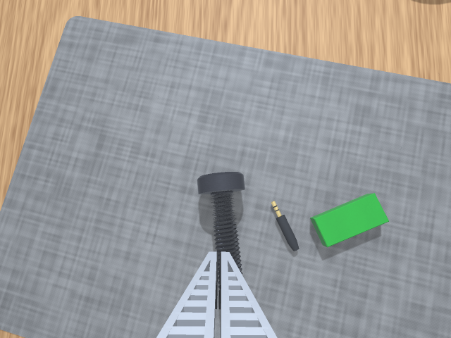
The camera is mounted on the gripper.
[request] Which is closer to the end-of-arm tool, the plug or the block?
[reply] The plug.
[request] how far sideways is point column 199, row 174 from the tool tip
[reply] 0.019 metres left.
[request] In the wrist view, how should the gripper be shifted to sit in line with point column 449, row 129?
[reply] 0.197 metres right / 0.058 metres up.
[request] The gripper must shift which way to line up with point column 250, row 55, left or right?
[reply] Right.
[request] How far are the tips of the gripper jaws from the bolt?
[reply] 0.062 metres.
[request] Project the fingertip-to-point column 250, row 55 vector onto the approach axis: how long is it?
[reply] 0.143 metres.
